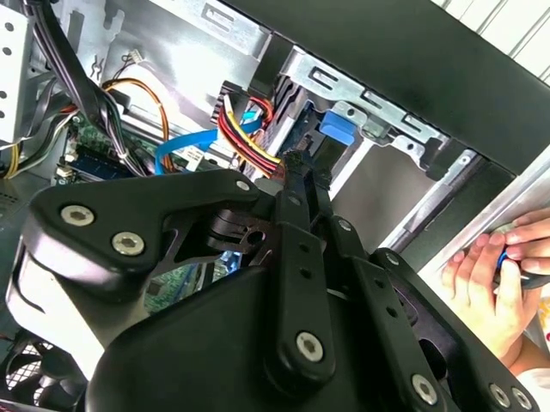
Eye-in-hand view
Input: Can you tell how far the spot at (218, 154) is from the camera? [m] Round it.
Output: Estimated at 0.33 m.
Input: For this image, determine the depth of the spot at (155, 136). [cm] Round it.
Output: About 32 cm.
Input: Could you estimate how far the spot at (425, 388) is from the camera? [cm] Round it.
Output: Somewhere near 7 cm.
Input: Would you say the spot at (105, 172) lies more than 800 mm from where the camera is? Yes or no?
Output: No
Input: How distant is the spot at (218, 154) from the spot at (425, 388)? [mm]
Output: 293 mm
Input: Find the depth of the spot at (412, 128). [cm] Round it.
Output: About 15 cm.
